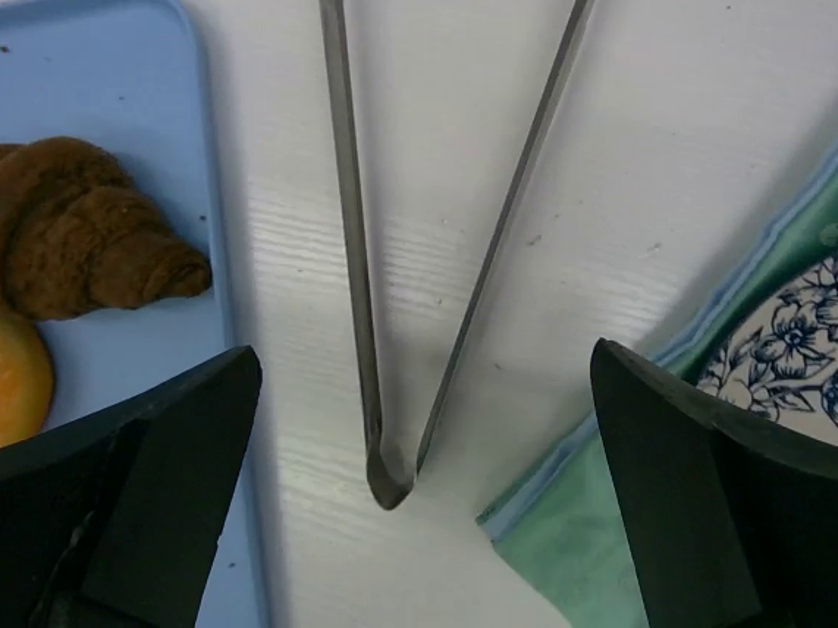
Question: Imagine someone sliding the blue-flowered plate at (818, 363) over to the green cloth at (564, 540). Right or left, in the image?
Answer: left

Question: Take the blue-flowered plate at (818, 363) as the reference point: in the frame, is the green cloth at (564, 540) up or down from it?
Answer: down

